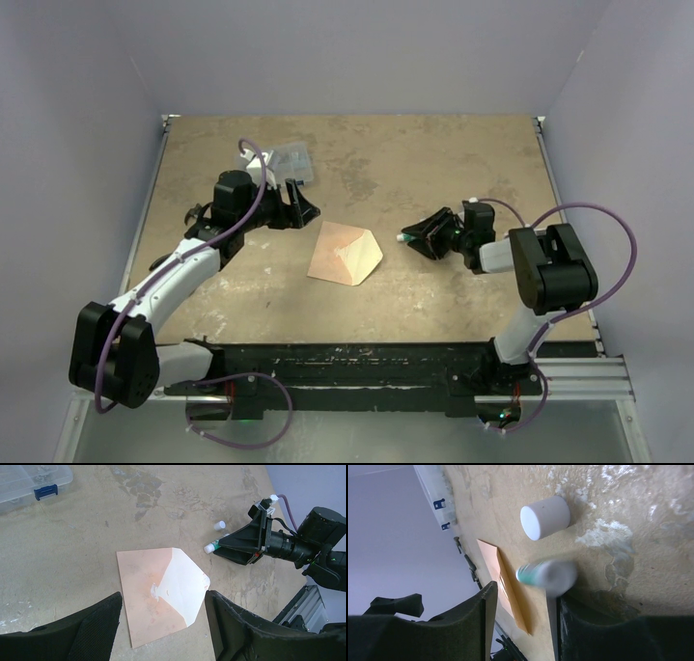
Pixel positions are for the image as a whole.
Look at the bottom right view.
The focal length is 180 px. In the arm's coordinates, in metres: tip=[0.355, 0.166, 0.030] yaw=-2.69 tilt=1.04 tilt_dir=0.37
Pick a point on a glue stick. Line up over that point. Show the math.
Glue stick: at (548, 576)
Where the gripper would land: (547, 584)
Gap right in the image ≈ 0.026 m
Gap up in the image ≈ 0.047 m
Image right, in the arm's axes = (cos(yaw), sin(yaw)) = (cos(-2.69), sin(-2.69)) = (-0.900, -0.436)
Image up, in the arm's axes = (-sin(yaw), cos(yaw)) = (0.436, -0.900)
Move = gap right × image right + gap up × image up = 0.026 × (-0.900, -0.436) + 0.047 × (0.436, -0.900) = (-0.003, -0.054) m
Target = tip + move = (0.355, 0.166) + (-0.003, -0.054) = (0.352, 0.112) m
Distance to move = √((-0.003)² + (-0.054)²) = 0.054 m
Lined up to begin with (within 0.02 m)? 0.054 ≥ 0.02, so no
